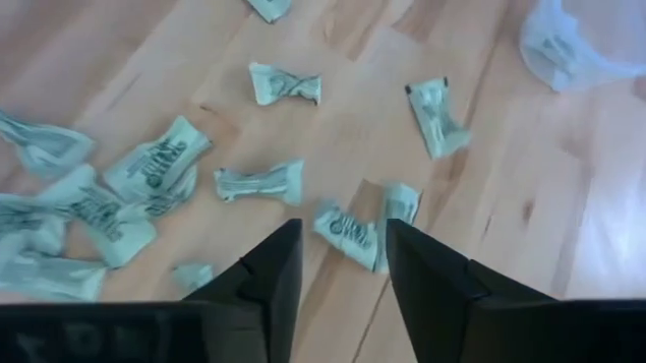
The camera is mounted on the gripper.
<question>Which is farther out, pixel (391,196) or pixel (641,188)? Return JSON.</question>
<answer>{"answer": "pixel (641,188)"}</answer>
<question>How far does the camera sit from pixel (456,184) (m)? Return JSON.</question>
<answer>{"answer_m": 0.247}</answer>
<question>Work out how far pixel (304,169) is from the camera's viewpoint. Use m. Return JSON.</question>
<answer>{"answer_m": 0.225}</answer>
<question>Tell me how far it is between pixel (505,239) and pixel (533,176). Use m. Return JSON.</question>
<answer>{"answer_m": 0.061}</answer>
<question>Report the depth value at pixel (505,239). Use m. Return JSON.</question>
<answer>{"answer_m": 0.245}</answer>
